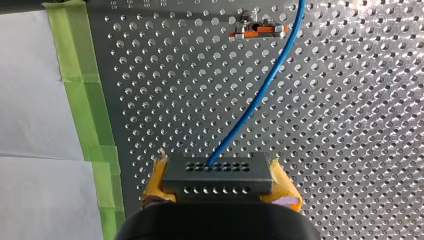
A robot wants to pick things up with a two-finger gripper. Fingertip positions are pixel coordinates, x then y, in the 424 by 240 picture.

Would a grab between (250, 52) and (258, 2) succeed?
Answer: Yes

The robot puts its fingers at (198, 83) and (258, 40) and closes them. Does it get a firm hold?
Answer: No

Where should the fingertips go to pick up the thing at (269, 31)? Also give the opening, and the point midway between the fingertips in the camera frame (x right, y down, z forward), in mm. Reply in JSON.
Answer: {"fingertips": [[254, 49], [257, 6]], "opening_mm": 31, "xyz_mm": [33, -78, 234]}

